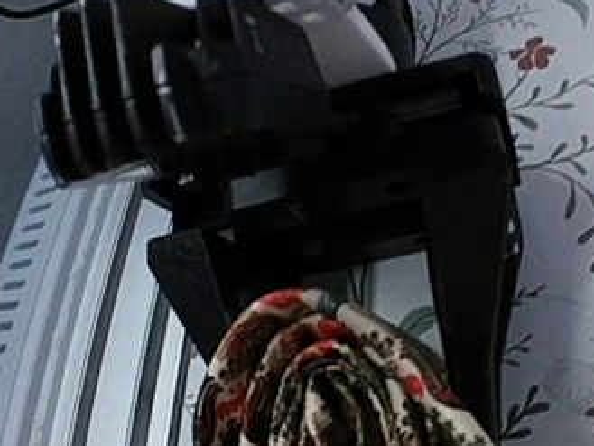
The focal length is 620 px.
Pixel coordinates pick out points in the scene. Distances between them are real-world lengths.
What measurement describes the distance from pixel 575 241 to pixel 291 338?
0.103m

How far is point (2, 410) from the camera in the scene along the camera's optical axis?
0.787ft

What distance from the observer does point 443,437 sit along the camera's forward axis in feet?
0.354

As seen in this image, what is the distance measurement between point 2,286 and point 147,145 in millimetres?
250

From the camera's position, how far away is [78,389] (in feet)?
0.751

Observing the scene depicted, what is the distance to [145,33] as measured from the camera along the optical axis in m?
0.077

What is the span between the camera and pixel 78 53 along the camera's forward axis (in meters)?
0.079

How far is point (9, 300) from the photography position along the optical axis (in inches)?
10.86

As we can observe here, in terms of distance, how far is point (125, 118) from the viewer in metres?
0.077

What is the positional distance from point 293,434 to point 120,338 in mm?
126

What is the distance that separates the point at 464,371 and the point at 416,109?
63mm

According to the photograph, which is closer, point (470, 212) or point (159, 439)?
point (470, 212)

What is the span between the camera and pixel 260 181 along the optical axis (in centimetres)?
15.5

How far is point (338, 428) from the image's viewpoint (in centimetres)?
12.6

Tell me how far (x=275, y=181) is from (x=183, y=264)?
0.032 m

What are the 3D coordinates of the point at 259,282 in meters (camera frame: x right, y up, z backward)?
(-0.011, -0.017, -0.172)

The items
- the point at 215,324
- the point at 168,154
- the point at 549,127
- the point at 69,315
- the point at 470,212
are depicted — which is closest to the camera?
the point at 168,154

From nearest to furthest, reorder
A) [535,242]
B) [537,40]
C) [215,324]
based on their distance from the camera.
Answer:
1. [215,324]
2. [535,242]
3. [537,40]

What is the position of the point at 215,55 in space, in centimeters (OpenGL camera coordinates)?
(-1.0, 2.1, -7.5)

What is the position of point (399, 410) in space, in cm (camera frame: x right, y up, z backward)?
(1.9, -3.6, -11.4)

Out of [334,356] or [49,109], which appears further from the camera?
[334,356]

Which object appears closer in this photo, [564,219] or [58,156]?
[58,156]

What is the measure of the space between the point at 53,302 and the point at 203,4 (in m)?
0.218
